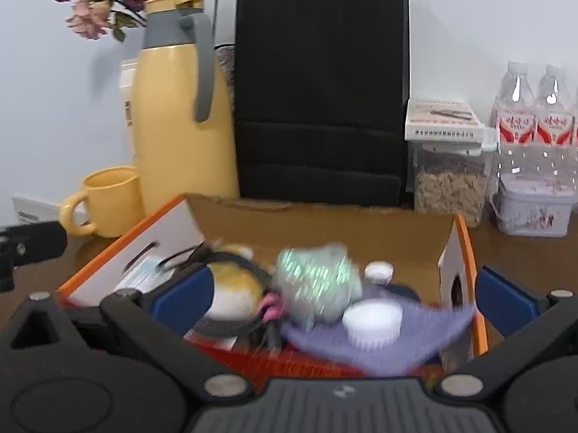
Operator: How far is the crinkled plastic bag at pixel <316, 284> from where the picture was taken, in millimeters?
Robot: 274
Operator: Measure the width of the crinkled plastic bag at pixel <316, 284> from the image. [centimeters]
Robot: 6.1
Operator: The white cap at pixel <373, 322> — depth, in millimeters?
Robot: 259
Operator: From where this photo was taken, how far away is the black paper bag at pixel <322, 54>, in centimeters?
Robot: 53.0
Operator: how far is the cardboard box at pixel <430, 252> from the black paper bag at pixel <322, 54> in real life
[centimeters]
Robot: 29.4
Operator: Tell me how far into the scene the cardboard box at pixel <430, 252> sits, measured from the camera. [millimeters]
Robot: 433
